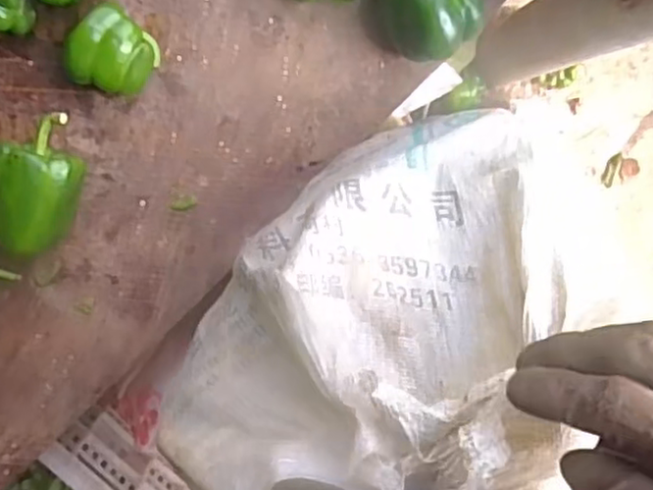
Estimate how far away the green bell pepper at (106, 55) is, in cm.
62.7
